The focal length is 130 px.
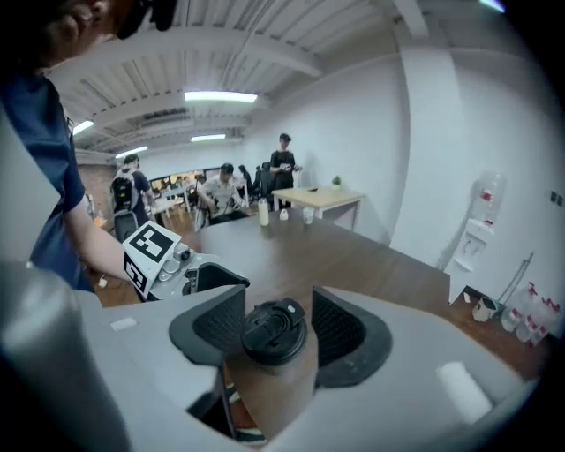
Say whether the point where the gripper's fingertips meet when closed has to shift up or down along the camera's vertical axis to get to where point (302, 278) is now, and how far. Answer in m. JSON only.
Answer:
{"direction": "down", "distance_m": 0.153}

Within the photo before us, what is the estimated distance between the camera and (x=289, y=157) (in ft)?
6.564

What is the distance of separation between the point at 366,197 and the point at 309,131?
57.92 inches

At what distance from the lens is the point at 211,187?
59.36 inches

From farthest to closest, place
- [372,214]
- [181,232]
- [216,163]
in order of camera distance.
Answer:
[216,163], [181,232], [372,214]

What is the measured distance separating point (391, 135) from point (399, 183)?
0.564 meters

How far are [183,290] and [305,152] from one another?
2.584 meters

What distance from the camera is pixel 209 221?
160.9 cm

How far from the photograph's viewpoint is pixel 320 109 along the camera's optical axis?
171.4 cm

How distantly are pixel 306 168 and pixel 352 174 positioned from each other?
3.035 ft

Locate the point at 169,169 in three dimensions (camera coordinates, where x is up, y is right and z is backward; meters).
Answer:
(1.977, -4.318, -4.024)

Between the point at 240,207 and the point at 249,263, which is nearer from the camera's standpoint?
the point at 249,263

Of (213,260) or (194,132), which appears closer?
(213,260)

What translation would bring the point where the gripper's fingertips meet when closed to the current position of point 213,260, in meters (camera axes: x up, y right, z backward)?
(-0.020, -0.117, -0.115)

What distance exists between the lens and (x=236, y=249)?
0.620 m

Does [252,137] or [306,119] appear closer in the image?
[306,119]

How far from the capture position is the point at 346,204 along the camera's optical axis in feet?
6.038

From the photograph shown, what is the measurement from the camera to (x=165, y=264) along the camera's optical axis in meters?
0.144

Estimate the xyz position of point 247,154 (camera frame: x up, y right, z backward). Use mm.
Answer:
(2340, -1178, -4322)

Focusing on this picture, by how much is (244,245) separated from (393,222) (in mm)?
1757

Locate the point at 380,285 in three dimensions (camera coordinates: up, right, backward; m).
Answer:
(-0.226, 0.347, -0.374)

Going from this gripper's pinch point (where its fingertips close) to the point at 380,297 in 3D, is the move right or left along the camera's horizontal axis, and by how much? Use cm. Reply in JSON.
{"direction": "right", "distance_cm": 32.6}

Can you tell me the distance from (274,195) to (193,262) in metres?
1.662

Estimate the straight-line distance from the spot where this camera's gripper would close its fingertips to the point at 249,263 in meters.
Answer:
0.459

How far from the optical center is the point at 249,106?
288.5 cm

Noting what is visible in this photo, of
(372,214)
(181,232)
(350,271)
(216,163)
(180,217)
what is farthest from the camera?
(216,163)

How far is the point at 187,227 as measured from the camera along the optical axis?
275.0 centimetres
